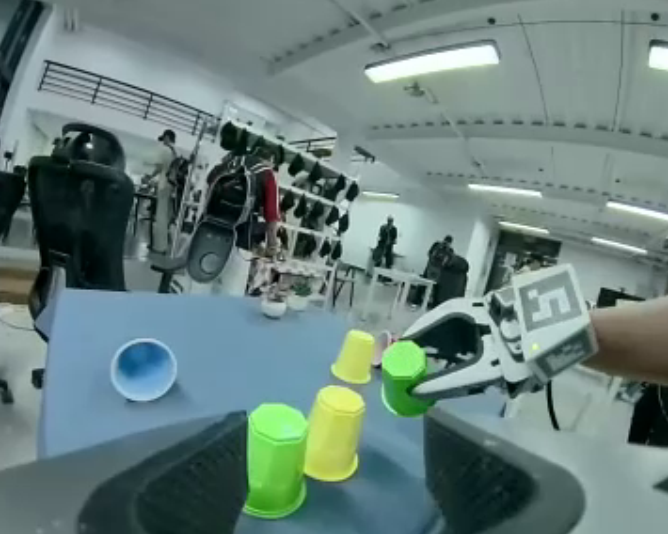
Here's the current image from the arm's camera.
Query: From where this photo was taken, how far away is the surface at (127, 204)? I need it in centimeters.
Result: 79.3 centimeters.
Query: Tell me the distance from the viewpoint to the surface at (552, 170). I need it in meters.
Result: 3.518 meters.
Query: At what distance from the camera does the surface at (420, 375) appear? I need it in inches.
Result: 11.0 inches.
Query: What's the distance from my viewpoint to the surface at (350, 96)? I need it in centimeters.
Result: 345.5 centimeters.
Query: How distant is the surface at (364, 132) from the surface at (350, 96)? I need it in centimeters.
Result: 90.5 centimeters.
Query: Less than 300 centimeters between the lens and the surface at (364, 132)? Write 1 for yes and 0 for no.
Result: 0
